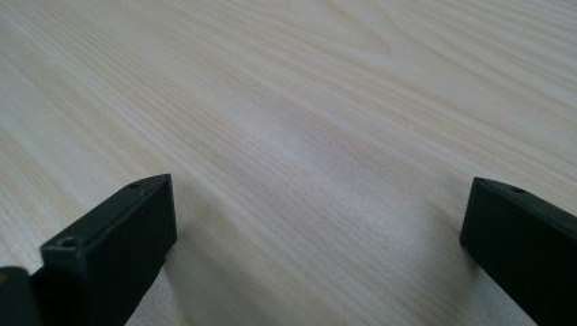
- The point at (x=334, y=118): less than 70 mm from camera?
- no
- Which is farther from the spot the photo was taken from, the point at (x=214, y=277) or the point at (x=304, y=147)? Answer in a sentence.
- The point at (x=304, y=147) is the farther one.
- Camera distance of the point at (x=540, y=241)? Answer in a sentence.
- The depth is 60 mm.
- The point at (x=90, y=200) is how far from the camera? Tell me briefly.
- Somewhere near 107 mm.
